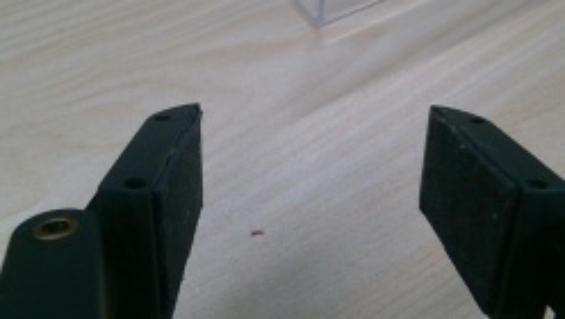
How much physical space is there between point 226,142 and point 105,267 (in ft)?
0.30

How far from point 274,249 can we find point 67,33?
4.50 inches

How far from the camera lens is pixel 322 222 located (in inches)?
5.66

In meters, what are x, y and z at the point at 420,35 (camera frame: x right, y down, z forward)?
(0.052, -0.047, 0.185)

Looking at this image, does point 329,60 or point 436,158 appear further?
point 329,60

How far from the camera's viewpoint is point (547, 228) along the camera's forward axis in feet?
0.25

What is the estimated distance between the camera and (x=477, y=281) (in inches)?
3.38

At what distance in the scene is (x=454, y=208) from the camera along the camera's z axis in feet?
0.30

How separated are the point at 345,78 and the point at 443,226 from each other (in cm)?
8.6

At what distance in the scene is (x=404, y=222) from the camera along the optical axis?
0.472ft

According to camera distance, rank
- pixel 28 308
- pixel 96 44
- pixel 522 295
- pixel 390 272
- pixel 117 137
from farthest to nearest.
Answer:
pixel 96 44, pixel 117 137, pixel 390 272, pixel 522 295, pixel 28 308

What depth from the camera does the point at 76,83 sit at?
6.68 inches

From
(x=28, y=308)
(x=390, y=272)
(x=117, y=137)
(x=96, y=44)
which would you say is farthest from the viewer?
(x=96, y=44)

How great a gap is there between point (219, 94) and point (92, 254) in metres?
0.11

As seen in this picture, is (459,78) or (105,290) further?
(459,78)

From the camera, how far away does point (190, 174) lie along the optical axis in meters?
0.10

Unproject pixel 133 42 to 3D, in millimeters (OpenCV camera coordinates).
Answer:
(-55, -43, 180)

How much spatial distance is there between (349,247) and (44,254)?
0.296 feet

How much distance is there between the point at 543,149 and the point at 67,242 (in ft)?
0.48

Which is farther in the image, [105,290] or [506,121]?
[506,121]

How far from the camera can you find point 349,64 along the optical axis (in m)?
0.18

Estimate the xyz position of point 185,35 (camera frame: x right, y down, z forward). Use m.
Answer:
(-0.036, -0.046, 0.183)

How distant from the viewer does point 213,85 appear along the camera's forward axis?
17.0 cm
